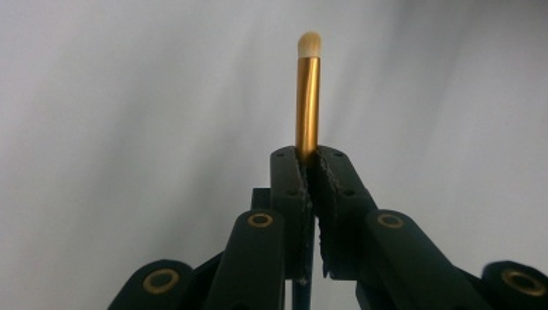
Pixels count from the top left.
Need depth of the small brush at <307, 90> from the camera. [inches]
3.5
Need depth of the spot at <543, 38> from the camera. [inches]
7.7
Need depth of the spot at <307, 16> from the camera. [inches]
7.1
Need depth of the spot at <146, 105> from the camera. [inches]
6.4
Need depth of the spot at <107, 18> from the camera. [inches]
6.6
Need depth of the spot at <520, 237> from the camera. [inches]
6.9
